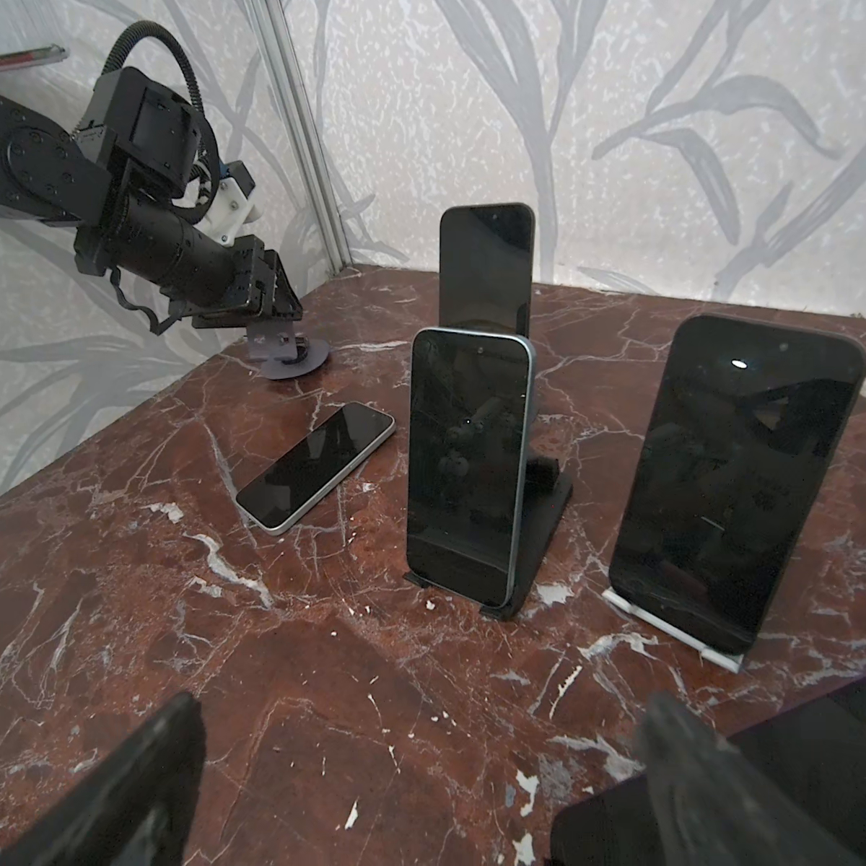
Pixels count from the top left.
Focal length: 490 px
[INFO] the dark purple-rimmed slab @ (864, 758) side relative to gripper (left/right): Right.
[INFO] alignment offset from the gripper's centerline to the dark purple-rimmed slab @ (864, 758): 10.8 cm to the right and 2.8 cm down.
